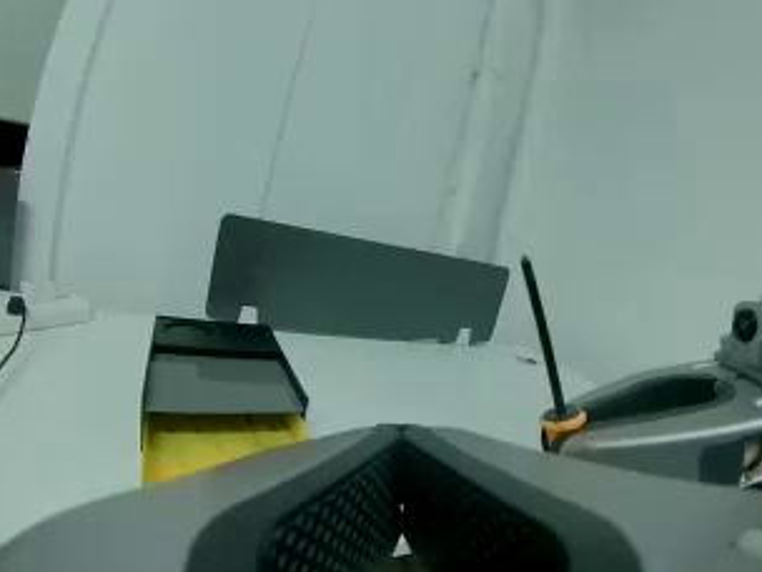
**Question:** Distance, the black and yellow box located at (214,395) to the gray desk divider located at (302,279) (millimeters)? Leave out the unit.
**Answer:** 425

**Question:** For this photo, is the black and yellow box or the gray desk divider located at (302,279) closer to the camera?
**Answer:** black and yellow box

